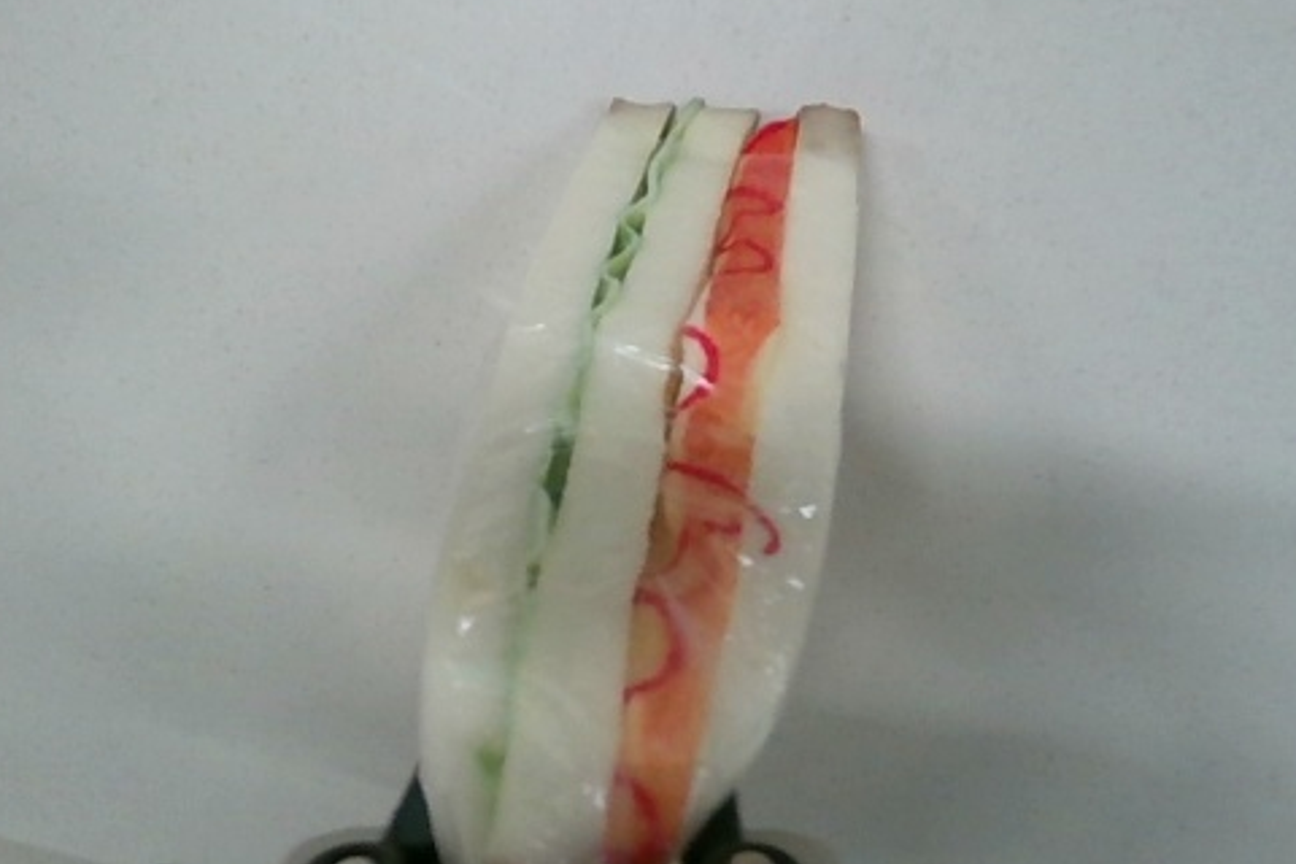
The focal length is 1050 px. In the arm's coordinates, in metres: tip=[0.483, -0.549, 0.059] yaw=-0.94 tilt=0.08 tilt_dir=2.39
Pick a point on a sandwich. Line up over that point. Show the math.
Sandwich: at (643, 498)
Spot straight below the gripper: (585, 781)
Offset right in the picture ≈ 0.010 m
Offset up in the picture ≈ 0.050 m
Picture right, in the arm's axes = (cos(yaw), sin(yaw)) = (cos(-0.94), sin(-0.94)) = (0.590, -0.808)
Picture up, in the arm's axes = (-sin(yaw), cos(yaw)) = (0.808, 0.590)
Move = offset right × picture right + offset up × picture up = 0.010 × (0.590, -0.808) + 0.050 × (0.808, 0.590) = (0.046, 0.021) m
Goal = tip + move = (0.483, -0.549) + (0.046, 0.021) = (0.529, -0.528) m
Length of the move = √(0.046² + 0.021²) = 0.051 m
Lined up to begin with (within 0.02 m)? 0.051 ≥ 0.02, so no
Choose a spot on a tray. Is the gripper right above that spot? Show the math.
Tray: at (147, 325)
Spot straight below the gripper: (585, 781)
Offset right in the picture ≈ -0.096 m
Offset up in the picture ≈ 0.068 m
Picture right, in the arm's axes = (cos(yaw), sin(yaw)) = (cos(-0.94), sin(-0.94)) = (0.590, -0.808)
Picture up, in the arm's axes = (-sin(yaw), cos(yaw)) = (0.808, 0.590)
Move = offset right × picture right + offset up × picture up = -0.096 × (0.590, -0.808) + 0.068 × (0.808, 0.590) = (-0.002, 0.118) m
Goal = tip + move = (0.483, -0.549) + (-0.002, 0.118) = (0.481, -0.431) m
Length of the move = √((-0.002)² + 0.118²) = 0.118 m
Lined up (within 0.02 m)? 0.118 ≥ 0.02, so no
